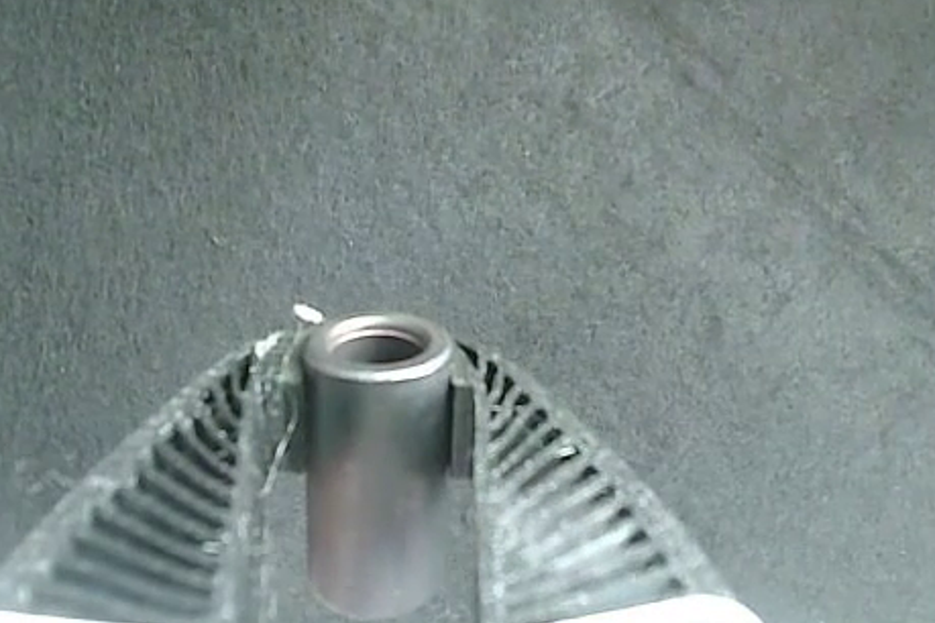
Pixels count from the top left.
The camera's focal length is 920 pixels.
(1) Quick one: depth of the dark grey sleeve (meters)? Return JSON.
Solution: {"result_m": 0.120}
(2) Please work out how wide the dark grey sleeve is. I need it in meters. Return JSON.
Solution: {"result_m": 0.019}
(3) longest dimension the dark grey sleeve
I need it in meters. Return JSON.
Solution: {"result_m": 0.042}
